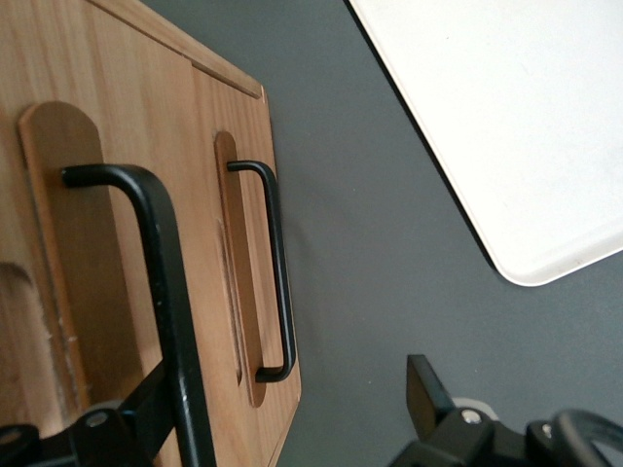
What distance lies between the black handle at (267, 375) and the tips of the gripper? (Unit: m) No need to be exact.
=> 0.14 meters.
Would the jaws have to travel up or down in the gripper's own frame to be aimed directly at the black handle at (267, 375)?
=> Down.
